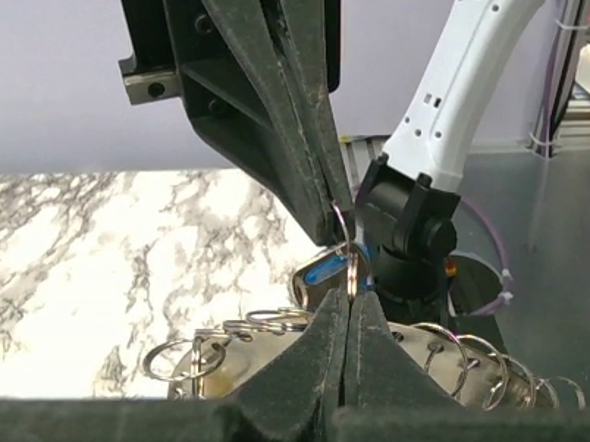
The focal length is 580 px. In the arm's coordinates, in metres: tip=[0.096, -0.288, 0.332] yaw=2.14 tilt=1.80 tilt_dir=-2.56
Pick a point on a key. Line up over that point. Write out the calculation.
Key: pixel (323, 273)
Where the gripper would land: below the image
Offset right in the image ~ -0.010 m
Offset up in the image ~ 0.020 m
Image right, in the arm's axes = (cos(yaw), sin(yaw)) = (cos(2.14), sin(2.14)) = (-0.539, 0.842)
Image up, in the arm's axes = (-sin(yaw), cos(yaw)) = (-0.842, -0.539)
Move = offset right * image right + offset up * image up = -0.010 * (-0.539, 0.842) + 0.020 * (-0.842, -0.539) = (-0.011, -0.019) m
New position = tip + move = (0.096, -0.288) + (-0.011, -0.019) = (0.085, -0.307) m
Length of the move = sqrt((-0.011)**2 + (-0.019)**2) = 0.022 m
Already lined up (within 0.02 m)? 0.022 >= 0.02, so no
